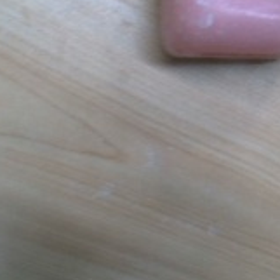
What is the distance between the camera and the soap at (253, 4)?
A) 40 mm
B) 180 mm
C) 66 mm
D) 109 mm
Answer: D
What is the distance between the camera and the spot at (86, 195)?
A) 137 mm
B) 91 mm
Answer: A
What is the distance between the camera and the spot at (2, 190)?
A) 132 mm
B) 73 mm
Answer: A
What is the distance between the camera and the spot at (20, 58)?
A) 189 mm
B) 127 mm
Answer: B
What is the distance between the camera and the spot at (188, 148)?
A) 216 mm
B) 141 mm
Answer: B
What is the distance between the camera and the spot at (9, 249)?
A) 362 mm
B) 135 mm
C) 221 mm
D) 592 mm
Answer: B
